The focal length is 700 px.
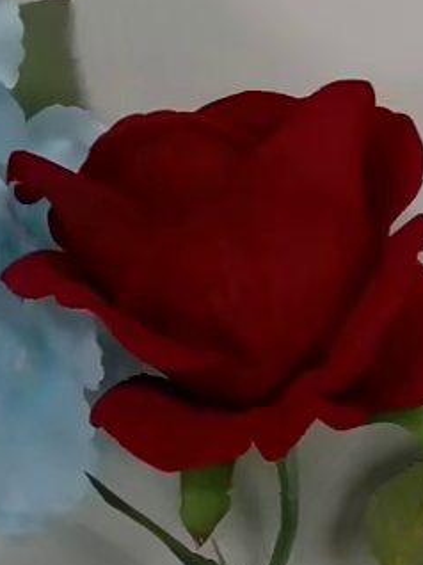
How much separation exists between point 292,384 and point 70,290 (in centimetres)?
4.2

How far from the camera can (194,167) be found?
12.1 cm

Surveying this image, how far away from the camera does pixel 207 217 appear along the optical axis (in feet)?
0.386

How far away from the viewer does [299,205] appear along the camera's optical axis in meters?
0.119

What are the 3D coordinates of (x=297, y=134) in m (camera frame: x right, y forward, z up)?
(0.015, 0.122, 0.026)

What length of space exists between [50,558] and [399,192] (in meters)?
0.129

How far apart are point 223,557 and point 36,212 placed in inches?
3.93

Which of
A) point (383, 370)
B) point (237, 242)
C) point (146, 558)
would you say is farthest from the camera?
point (146, 558)

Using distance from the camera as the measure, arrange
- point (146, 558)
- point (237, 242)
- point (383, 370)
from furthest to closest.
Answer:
1. point (146, 558)
2. point (383, 370)
3. point (237, 242)

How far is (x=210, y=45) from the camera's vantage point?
0.617ft

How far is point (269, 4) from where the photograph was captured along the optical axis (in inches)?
7.39

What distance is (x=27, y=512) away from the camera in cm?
13.1

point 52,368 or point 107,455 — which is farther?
point 107,455

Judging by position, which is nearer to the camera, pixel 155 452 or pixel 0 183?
pixel 155 452

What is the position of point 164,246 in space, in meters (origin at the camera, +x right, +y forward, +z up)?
(-0.008, 0.118, 0.006)

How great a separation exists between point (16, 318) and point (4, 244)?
1.5 cm

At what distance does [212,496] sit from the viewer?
121mm

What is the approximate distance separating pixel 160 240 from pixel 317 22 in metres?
0.099

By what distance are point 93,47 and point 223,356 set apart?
10.6 centimetres

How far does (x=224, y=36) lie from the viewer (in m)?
0.188

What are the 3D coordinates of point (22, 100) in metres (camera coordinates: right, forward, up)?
(-0.049, 0.189, 0.047)

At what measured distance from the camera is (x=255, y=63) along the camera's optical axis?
0.187 meters

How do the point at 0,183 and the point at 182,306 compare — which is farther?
the point at 0,183
